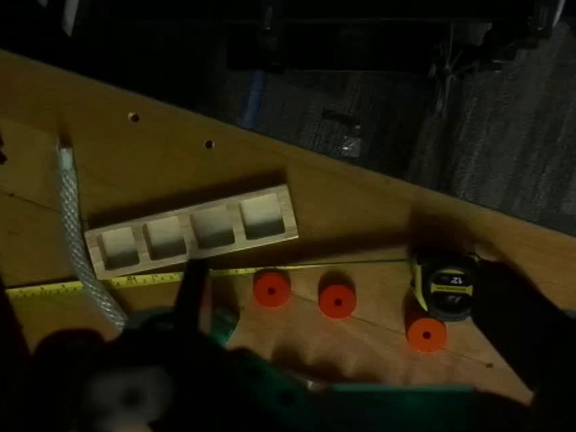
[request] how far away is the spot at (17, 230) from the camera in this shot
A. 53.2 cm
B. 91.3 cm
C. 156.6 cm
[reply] A
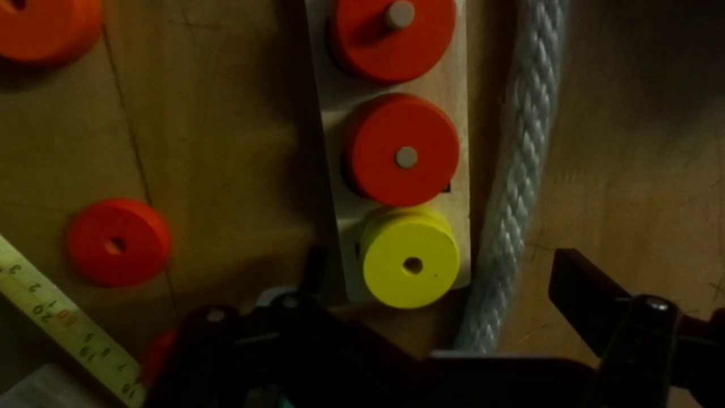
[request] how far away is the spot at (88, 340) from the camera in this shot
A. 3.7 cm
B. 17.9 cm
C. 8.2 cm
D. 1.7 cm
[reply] B
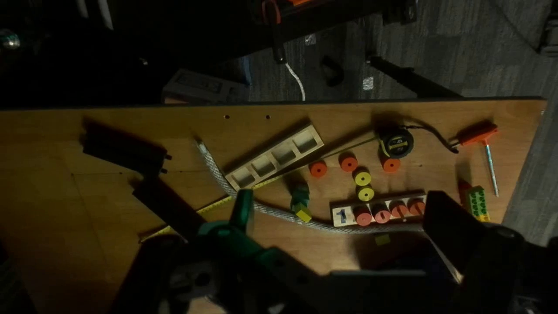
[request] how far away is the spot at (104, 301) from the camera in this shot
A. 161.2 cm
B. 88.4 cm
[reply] B
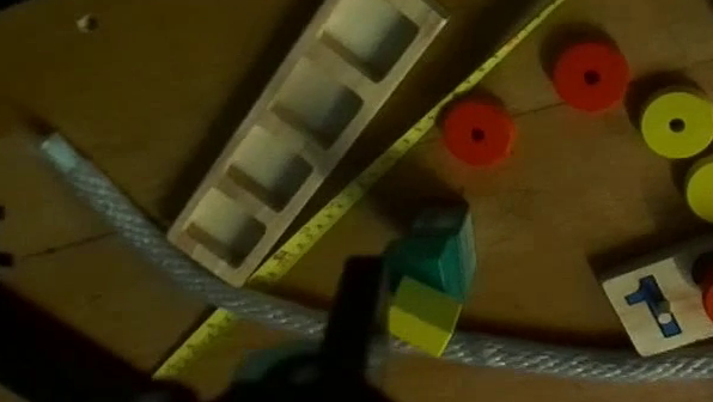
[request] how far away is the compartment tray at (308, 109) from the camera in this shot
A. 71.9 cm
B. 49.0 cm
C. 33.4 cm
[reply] B
